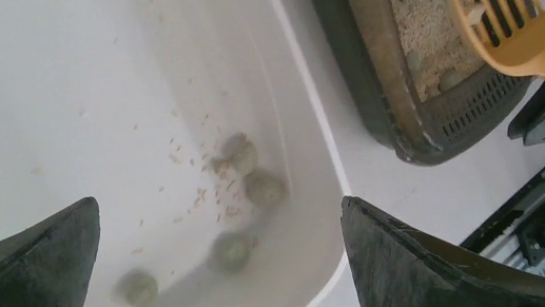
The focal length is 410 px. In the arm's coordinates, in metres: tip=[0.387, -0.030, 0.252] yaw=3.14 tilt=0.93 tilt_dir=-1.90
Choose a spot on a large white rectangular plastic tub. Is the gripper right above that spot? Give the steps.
Large white rectangular plastic tub: at (80, 50)
Spot straight below the gripper: (118, 173)
Offset right in the image ≈ -0.031 m
Offset up in the image ≈ 0.107 m
Image right, in the arm's axes = (cos(yaw), sin(yaw)) = (cos(3.14), sin(3.14)) = (-1.000, 0.002)
Image up, in the arm's axes = (-sin(yaw), cos(yaw)) = (-0.002, -1.000)
Move = offset right · image right + offset up · image up = -0.031 · (-1.000, 0.002) + 0.107 · (-0.002, -1.000) = (0.031, -0.107) m
Goal = tip + move = (0.387, -0.030) + (0.031, -0.107) = (0.418, -0.137) m
Distance to move = √(0.031² + (-0.107)²) = 0.111 m
Lined up (within 0.02 m)? 0.111 ≥ 0.02, so no
